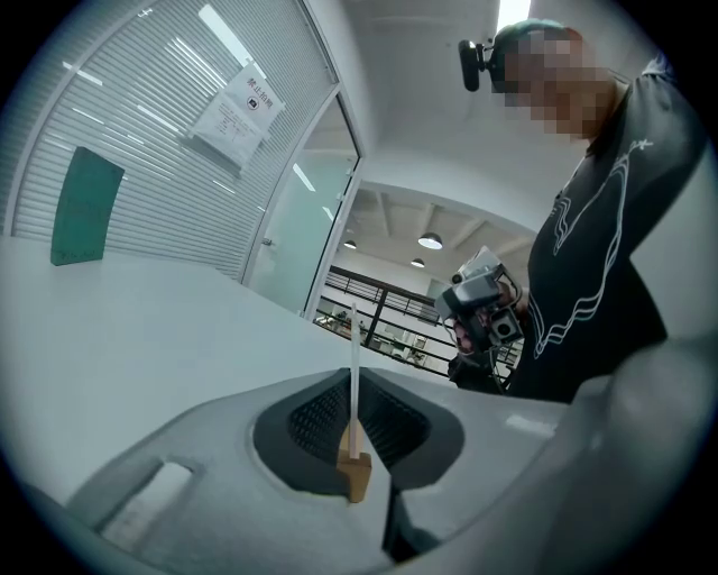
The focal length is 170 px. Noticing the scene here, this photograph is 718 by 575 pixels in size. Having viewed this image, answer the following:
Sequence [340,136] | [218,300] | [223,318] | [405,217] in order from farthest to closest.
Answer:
[405,217] > [340,136] > [218,300] > [223,318]

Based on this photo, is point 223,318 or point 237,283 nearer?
point 223,318

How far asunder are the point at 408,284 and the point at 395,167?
4.283 m

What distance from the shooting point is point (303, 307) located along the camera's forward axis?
1.834 metres

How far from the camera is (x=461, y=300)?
17.3 centimetres

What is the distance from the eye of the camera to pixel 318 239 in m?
1.825

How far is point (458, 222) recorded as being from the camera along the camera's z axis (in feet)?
13.498

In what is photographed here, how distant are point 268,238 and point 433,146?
2470mm

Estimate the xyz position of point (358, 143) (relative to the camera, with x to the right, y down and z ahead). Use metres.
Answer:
(0.005, -1.584, 1.561)

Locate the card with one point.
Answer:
(352,348)

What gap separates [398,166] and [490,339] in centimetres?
227.5

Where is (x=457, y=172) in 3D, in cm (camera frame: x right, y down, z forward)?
(122.2, -139.2, 168.3)

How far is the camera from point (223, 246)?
726 millimetres

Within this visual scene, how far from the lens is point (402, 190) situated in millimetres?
1868

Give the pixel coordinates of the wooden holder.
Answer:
[355, 473]

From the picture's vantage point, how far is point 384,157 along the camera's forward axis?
6.180ft

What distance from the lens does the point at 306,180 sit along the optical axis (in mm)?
1812

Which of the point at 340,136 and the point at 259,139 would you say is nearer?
the point at 259,139

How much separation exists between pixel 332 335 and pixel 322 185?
6.280 feet
